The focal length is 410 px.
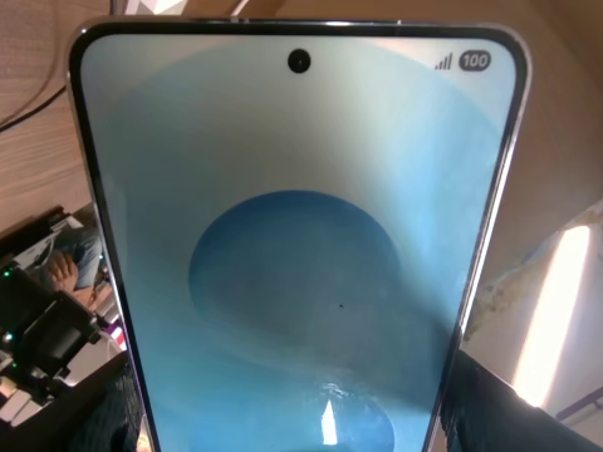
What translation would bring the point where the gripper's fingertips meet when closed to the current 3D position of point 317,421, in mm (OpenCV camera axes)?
(6, 12, 1)

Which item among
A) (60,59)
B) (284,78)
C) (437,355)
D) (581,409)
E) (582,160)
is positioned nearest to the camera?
(284,78)

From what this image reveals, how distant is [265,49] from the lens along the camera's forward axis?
6.2cm

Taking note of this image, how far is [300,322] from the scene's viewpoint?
0.274 feet

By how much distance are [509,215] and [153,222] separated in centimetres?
99.9

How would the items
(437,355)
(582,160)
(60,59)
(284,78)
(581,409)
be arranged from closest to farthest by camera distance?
1. (284,78)
2. (437,355)
3. (60,59)
4. (582,160)
5. (581,409)

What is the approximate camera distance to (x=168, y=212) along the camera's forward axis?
72mm

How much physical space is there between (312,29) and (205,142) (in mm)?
24

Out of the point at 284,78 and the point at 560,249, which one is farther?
the point at 560,249

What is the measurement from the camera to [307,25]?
6.1 centimetres

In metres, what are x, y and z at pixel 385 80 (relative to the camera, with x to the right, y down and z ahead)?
(0.013, -0.023, 0.064)

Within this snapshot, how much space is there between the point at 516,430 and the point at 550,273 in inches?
108.77

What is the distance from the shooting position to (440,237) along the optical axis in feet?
0.248

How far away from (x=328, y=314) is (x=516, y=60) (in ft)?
0.181

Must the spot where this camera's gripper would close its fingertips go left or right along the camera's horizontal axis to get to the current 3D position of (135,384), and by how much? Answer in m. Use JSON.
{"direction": "left", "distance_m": 0.032}

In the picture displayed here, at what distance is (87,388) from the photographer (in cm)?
7.1

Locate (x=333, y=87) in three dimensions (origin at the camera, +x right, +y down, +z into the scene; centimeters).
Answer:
(0.5, -2.2, 6.4)

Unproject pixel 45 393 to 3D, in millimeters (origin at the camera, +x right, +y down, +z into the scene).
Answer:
(-289, 190, 450)

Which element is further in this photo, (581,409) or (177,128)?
(581,409)

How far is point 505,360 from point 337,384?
276.6 centimetres

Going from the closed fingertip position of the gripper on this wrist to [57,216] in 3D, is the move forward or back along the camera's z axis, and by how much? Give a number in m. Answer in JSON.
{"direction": "forward", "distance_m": 0.481}

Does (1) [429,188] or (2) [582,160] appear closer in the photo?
(1) [429,188]

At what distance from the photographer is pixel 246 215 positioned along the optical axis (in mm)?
73

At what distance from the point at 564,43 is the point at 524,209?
1.129 ft

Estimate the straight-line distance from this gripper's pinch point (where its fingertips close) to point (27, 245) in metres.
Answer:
0.539

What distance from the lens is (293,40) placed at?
0.061m

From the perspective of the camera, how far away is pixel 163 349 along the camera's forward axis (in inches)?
3.32
